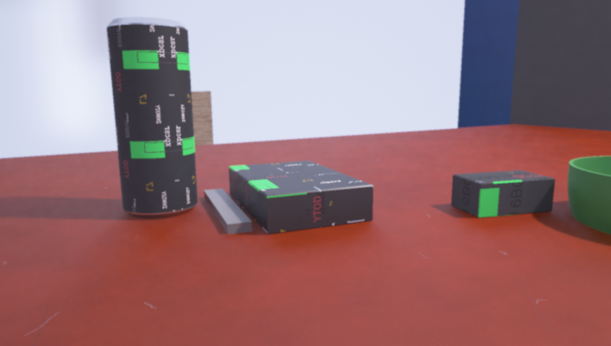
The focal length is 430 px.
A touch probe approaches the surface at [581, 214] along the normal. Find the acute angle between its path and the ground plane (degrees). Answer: 15°
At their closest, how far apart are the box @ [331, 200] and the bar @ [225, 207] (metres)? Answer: 0.006 metres
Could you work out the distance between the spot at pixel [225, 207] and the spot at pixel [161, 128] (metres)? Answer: 0.069 metres
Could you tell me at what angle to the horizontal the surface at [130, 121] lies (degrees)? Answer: 90°
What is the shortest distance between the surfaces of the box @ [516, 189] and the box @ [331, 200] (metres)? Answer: 0.072 metres
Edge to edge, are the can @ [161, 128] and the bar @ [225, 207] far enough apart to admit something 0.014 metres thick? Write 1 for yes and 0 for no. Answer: 0
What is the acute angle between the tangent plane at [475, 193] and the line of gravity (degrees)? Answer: 0°
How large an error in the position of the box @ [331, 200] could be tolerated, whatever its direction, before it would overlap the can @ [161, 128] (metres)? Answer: 0.030 metres
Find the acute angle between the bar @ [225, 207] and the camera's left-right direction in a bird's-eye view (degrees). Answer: 69°
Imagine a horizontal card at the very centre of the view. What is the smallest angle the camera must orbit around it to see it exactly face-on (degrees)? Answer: 79°
